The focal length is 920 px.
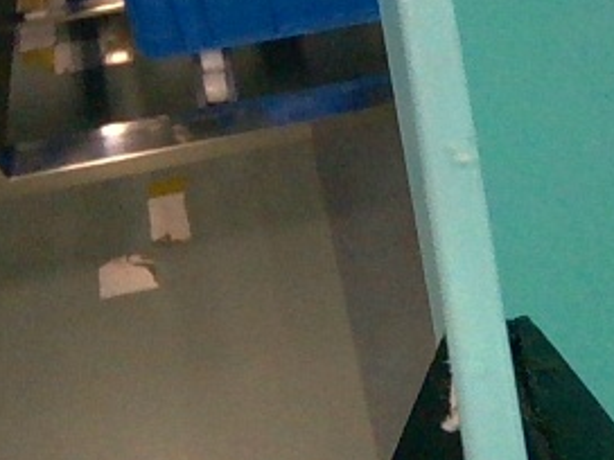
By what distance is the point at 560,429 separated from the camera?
0.075 m

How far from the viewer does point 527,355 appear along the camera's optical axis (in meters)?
0.082

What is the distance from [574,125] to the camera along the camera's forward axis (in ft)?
0.528

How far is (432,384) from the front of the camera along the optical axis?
8.0 centimetres

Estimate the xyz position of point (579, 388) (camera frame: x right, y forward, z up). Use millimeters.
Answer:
(24, 80, -14)

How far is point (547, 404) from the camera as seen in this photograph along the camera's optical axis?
77 mm

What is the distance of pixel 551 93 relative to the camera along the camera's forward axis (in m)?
0.161

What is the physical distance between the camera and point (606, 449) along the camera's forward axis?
0.074 metres

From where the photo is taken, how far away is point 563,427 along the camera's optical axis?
0.247 ft

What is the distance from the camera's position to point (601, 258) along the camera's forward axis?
16.2cm
